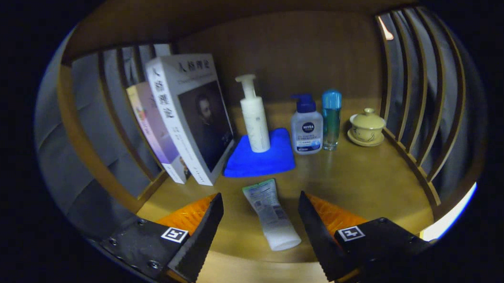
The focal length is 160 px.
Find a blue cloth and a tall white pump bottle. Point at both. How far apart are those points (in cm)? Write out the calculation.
Blue cloth: at (250, 163), depth ≈ 29.0 cm
Tall white pump bottle: at (252, 104), depth ≈ 28.5 cm
Difference in the image plane ≈ 12.8 cm
Depth difference = 29.0 − 28.5 = 0.5 cm
Total distance = √(difference in the image plane² + depth difference²) = √(12.8² + 0.5²) = 12.8 cm
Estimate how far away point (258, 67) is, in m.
0.339
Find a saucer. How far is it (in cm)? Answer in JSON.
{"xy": [376, 142], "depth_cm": 28.1}
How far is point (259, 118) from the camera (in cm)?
29.8
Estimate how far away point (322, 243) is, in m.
0.069
